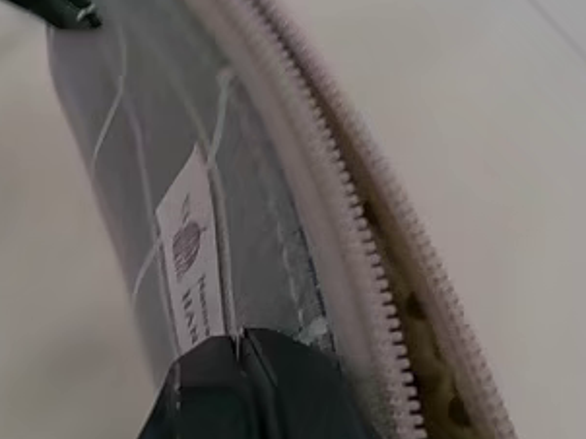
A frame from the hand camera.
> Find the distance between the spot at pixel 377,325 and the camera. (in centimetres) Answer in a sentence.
The spot at pixel 377,325 is at a depth of 8.5 centimetres.
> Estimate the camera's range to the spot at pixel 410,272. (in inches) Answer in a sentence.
The spot at pixel 410,272 appears at a camera distance of 3.7 inches.
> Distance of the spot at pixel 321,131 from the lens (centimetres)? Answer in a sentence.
The camera sees the spot at pixel 321,131 at a depth of 9.8 centimetres.
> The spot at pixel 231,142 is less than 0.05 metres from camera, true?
no
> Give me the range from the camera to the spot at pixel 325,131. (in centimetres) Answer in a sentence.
In camera coordinates, the spot at pixel 325,131 has a depth of 9.9 centimetres.
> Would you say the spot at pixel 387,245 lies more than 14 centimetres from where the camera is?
no
